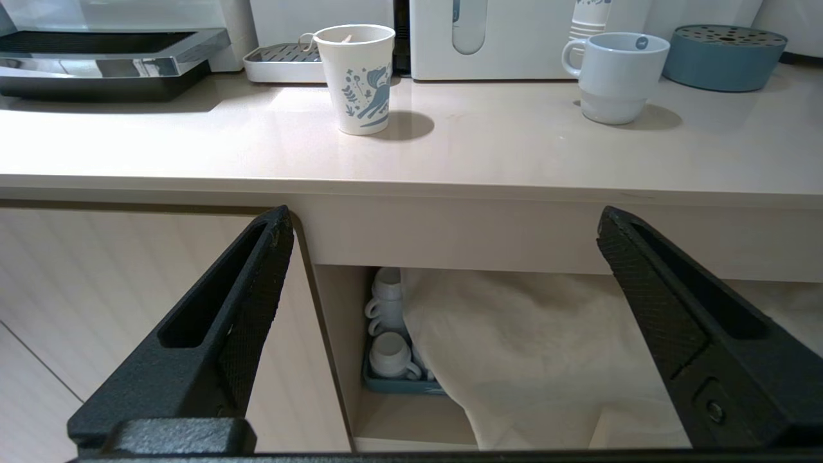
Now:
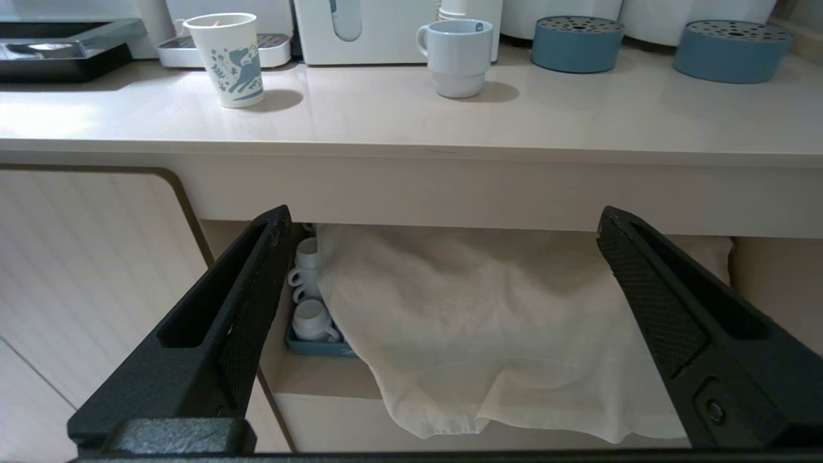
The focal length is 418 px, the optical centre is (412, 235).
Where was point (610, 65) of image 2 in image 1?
[763, 82]
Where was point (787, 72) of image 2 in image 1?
out of view
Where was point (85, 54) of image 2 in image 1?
[178, 71]
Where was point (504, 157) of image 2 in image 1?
[709, 202]
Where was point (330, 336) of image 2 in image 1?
[411, 372]
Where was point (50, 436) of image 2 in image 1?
out of view
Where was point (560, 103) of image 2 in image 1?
[736, 131]
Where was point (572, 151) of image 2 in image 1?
[796, 195]
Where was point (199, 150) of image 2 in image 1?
[337, 190]
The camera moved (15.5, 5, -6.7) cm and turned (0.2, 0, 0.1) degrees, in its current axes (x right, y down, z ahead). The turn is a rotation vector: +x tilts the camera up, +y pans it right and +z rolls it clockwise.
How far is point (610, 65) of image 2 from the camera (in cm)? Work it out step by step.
Same point in image 1: (763, 82)
Lens distortion: small
Corrected for the turn = (763, 82) rotated by (-0.2, 0, -0.1) degrees = (762, 83)
Parallax in x = 762 − 610 = 152 px
Pixels from centre = 762 − 412 = 350 px
Depth = (focal length × move right − pixels from centre × move ahead) ÷ parallax = (418 × 15.5 − 350 × (-6.7)) ÷ 152 = (6479 − (-2345)) ÷ 152 = 8824 ÷ 152 = 58.1 cm
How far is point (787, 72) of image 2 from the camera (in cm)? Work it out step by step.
Same point in image 1: out of view, so can't triangulate
Estimated depth ≈ 56.4 cm
